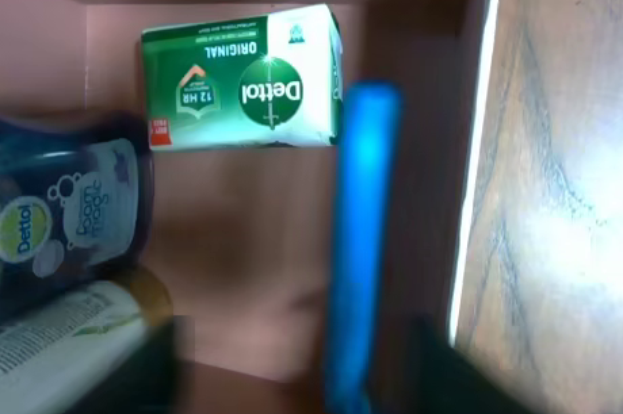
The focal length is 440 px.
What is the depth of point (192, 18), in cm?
21.7
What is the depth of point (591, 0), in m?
0.170
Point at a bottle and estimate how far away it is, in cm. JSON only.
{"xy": [0, 202], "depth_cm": 14.4}
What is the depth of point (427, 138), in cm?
19.1
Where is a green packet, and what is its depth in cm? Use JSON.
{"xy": [241, 73], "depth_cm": 18.3}
